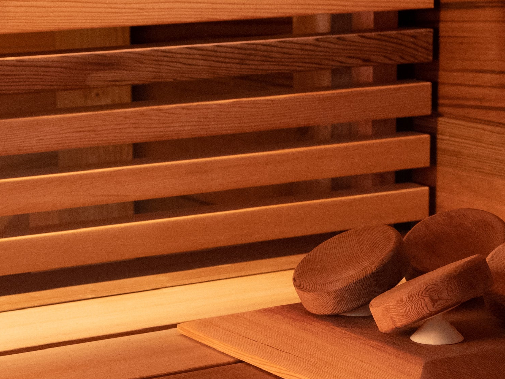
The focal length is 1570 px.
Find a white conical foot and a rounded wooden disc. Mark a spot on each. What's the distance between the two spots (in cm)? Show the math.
White conical foot: pixel (437, 332), depth ≈ 134.2 cm
Rounded wooden disc: pixel (431, 294), depth ≈ 128.3 cm
Difference in the image plane ≈ 3.7 cm
Depth difference = 134.2 − 128.3 = 5.9 cm
Total distance = √(difference in the image plane² + depth difference²) = √(3.7² + 5.9²) = 7.0 cm
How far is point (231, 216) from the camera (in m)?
1.669
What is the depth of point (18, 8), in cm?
152.2
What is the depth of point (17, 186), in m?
1.553
